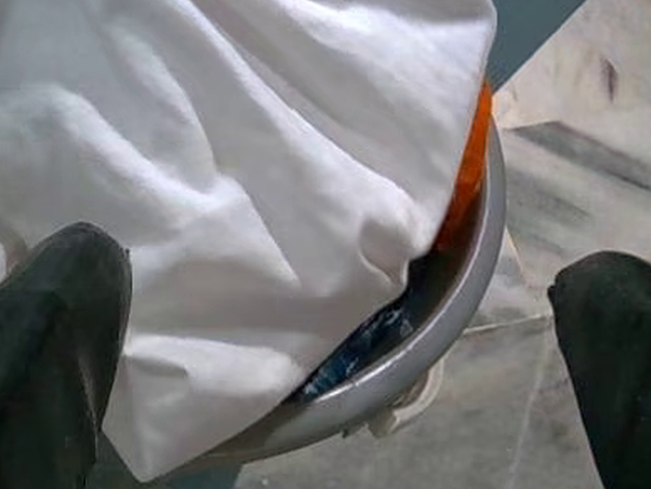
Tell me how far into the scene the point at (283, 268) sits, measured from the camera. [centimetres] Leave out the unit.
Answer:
20.5
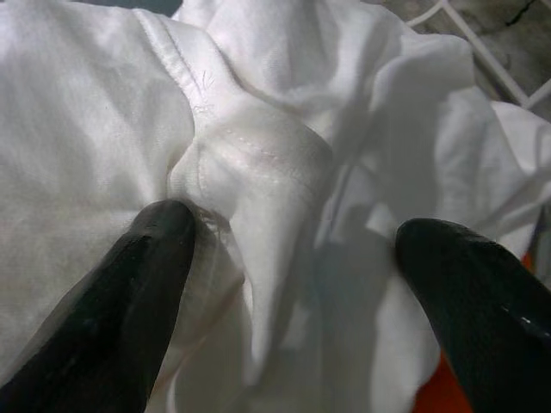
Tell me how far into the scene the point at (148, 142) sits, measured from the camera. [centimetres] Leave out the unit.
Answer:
10.0
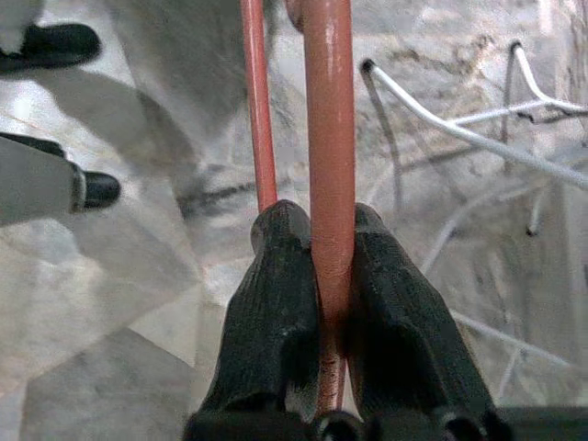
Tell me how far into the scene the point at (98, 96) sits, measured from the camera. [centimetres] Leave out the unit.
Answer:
69.9
